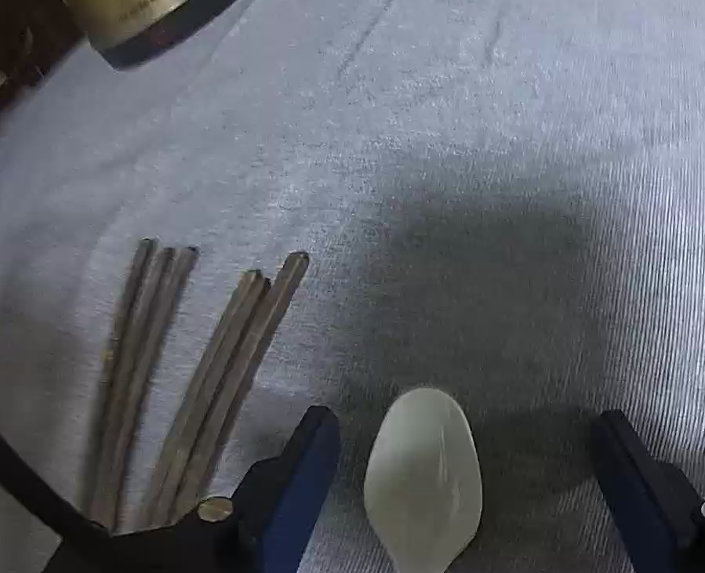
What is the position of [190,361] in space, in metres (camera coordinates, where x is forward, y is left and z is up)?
(0.184, 0.066, -0.029)

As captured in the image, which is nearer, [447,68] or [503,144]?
[503,144]

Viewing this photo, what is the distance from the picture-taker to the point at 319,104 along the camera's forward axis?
0.222m

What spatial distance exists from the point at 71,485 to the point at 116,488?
3.6cm

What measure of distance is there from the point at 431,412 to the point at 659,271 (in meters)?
0.086

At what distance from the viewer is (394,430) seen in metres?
0.131

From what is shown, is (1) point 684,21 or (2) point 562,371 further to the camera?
(1) point 684,21

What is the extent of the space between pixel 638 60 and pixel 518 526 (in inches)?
7.71

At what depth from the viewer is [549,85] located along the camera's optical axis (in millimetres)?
180

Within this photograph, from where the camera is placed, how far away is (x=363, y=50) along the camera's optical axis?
0.761 feet

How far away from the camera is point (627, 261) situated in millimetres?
137

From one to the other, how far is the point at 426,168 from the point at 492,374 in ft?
0.280

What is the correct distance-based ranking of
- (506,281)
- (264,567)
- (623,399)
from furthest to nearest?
(506,281)
(623,399)
(264,567)

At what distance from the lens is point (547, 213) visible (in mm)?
155

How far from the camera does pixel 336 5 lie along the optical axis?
0.266 m

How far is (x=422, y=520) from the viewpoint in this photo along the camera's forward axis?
0.120m

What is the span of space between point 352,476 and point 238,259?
0.099m

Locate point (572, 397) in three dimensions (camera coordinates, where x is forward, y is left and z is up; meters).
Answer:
(0.128, -0.063, -0.033)

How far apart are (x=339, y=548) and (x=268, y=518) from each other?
67 millimetres

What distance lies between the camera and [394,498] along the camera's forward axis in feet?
0.409

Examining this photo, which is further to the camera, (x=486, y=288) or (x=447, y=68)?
(x=447, y=68)

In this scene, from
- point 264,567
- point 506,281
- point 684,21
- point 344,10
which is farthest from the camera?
point 344,10

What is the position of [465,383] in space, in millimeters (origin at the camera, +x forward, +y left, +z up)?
(142, -34, -30)
